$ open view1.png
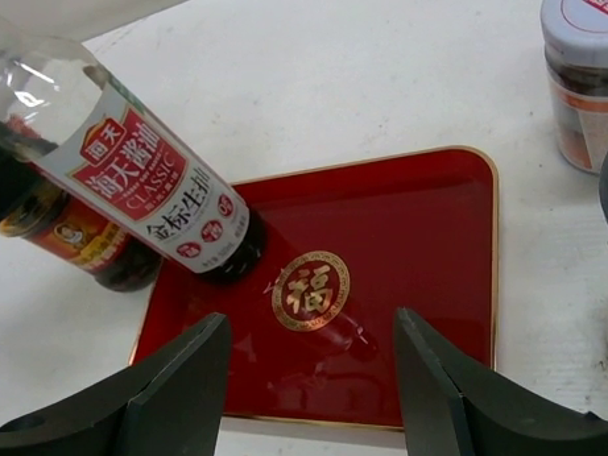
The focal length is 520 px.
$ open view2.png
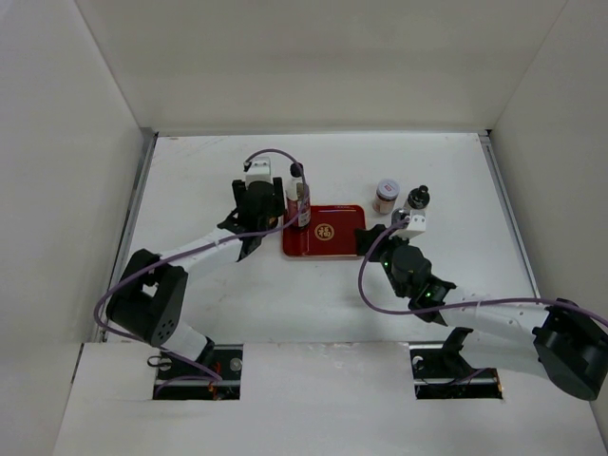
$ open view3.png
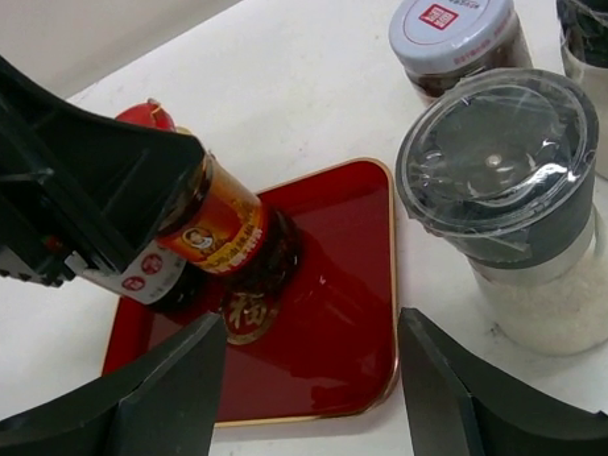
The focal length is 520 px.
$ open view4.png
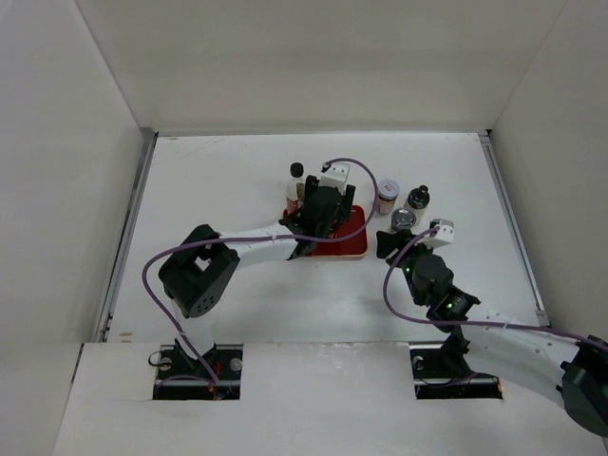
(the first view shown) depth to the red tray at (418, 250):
30.7 cm
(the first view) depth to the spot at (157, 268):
39.6 cm
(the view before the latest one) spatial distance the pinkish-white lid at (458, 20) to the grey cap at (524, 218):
14.3 cm
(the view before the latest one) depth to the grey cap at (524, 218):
14.3 cm
